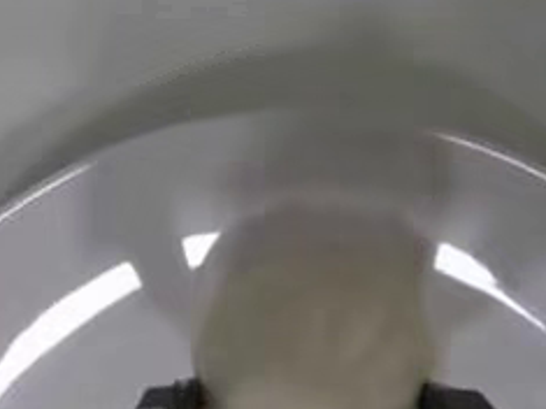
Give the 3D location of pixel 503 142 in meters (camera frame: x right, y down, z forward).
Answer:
(0.077, -0.021, 0.255)

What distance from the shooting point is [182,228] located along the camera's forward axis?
0.236 m

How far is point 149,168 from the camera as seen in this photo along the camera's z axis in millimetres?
228

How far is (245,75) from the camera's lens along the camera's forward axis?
253mm

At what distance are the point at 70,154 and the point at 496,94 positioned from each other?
0.143 metres

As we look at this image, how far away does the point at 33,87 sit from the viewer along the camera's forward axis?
0.251m

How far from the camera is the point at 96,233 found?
0.762 ft

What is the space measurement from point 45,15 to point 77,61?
1.9 cm

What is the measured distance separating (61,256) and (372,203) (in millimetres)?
97

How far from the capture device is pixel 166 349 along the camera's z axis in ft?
0.805

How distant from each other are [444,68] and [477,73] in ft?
0.036

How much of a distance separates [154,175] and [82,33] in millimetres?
59

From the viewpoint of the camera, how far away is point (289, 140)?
0.230 m

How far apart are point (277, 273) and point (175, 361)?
0.044 m

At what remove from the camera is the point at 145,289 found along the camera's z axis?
24.0 centimetres

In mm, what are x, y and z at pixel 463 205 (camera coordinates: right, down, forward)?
(59, 0, 237)

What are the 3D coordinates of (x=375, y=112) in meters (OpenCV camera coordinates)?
(0.034, -0.030, 0.254)

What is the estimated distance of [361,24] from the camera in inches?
9.97
